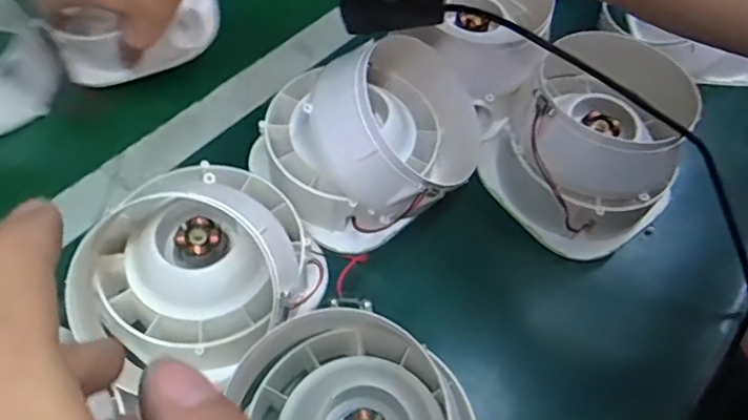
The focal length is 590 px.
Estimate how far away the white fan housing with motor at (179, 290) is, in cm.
38.3
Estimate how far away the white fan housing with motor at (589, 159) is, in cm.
45.2
